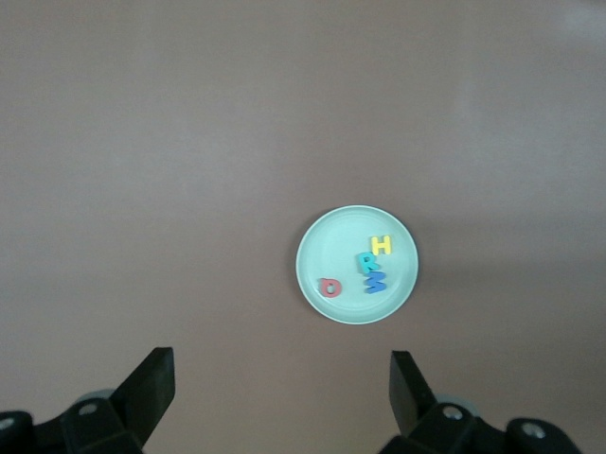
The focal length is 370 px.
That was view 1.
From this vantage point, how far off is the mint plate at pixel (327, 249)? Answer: Roughly 62.2 cm
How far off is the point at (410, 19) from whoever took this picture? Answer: Roughly 58.4 cm
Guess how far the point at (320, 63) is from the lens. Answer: Roughly 59.4 cm
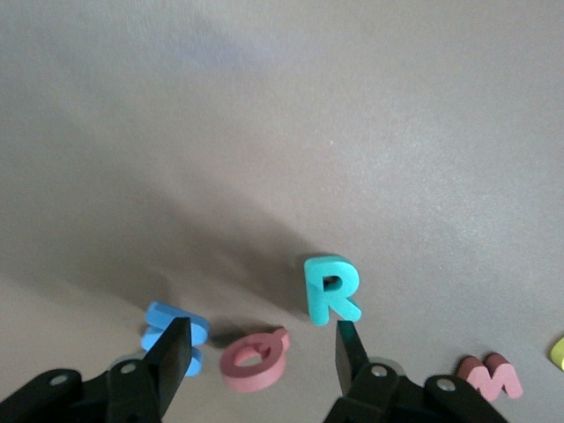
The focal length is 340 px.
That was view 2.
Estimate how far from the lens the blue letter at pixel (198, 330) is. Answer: Roughly 16.9 cm
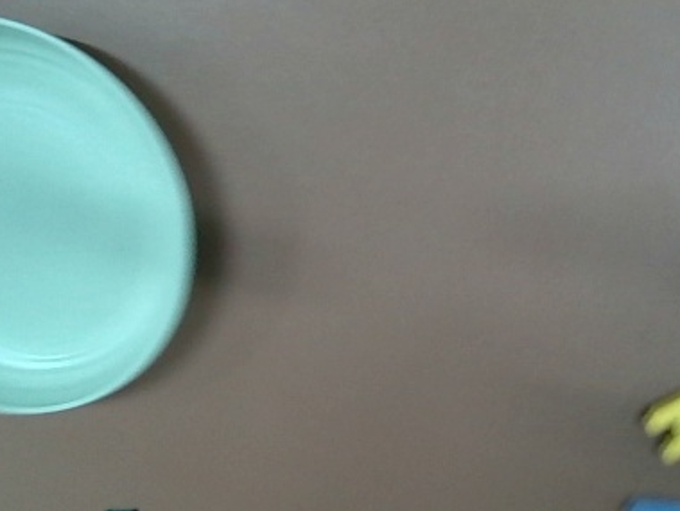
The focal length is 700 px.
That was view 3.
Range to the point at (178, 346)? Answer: Roughly 38.5 cm
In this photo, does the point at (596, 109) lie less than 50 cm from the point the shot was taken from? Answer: Yep
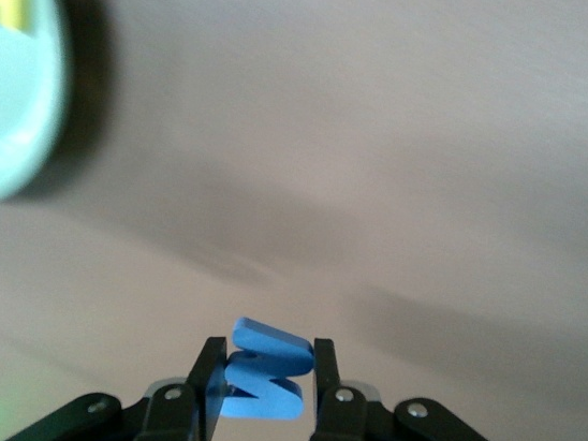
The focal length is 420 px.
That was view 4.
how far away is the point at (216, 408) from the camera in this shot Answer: Roughly 14.0 cm
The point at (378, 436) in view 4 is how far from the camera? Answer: Roughly 10.7 cm
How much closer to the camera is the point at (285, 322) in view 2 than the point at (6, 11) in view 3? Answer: 17.6 cm
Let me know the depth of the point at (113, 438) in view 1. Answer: Roughly 8.6 cm
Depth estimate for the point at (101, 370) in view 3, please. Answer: Roughly 37.6 cm
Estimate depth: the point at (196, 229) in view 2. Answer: Roughly 16.2 cm
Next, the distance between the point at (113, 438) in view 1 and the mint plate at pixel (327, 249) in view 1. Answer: Roughly 54.2 cm
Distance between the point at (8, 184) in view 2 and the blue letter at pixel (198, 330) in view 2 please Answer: Roughly 11.0 cm
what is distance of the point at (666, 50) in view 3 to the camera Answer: Roughly 32.0 cm
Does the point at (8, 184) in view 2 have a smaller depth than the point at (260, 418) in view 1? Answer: Yep
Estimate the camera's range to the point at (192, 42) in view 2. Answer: Roughly 14.1 cm
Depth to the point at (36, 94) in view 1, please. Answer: Roughly 60.4 cm
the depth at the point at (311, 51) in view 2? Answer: Roughly 14.4 cm
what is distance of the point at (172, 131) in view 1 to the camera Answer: Roughly 60.9 cm
